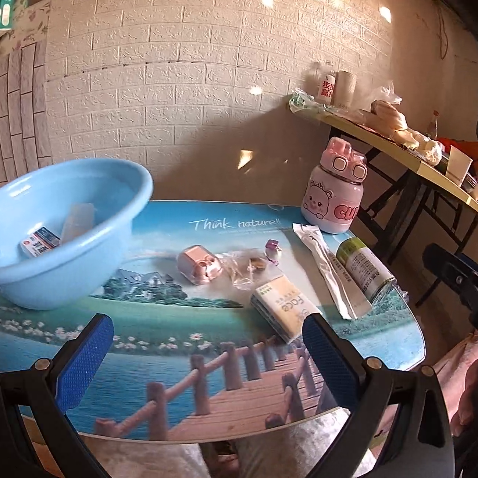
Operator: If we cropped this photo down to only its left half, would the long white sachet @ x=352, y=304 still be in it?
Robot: No.
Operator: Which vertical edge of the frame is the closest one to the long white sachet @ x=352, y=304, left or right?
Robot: Right.
